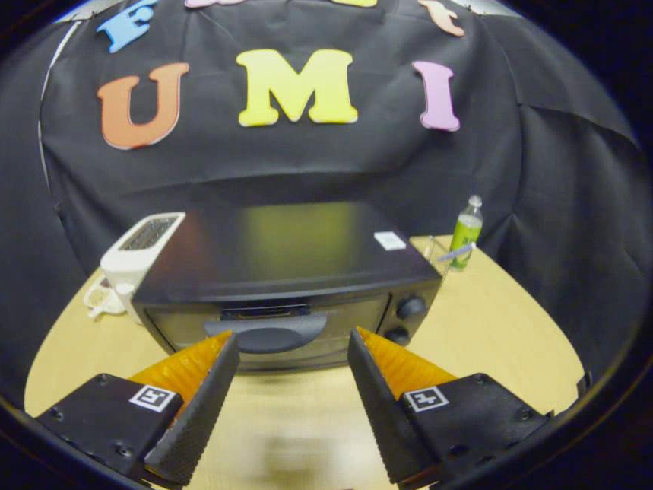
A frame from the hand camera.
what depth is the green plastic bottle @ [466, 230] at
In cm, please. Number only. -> 48.0
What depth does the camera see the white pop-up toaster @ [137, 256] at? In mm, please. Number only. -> 277
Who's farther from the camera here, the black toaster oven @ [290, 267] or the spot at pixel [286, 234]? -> spot at pixel [286, 234]
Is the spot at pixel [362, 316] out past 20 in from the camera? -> No
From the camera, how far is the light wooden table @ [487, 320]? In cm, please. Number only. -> 37.8
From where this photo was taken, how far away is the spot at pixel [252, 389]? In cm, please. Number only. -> 26.2
